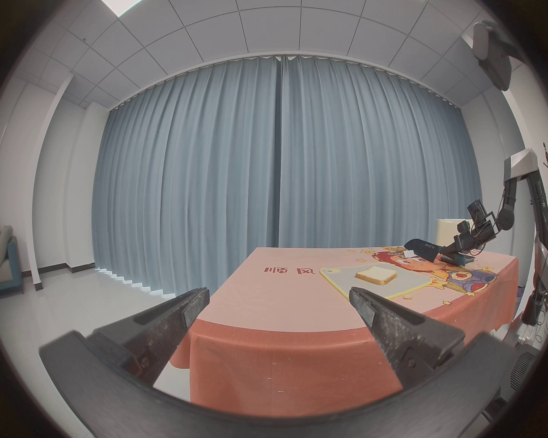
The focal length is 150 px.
2 meters — is pixel (243, 218) closer than that to the camera? yep
Distance from pixel (311, 170) to pixel (292, 142)? about 0.31 meters
How much farther from the viewer is pixel (209, 127) than pixel (308, 259)? about 0.74 meters
Let me check the distance from pixel (169, 218) to pixel (209, 127). about 0.99 meters
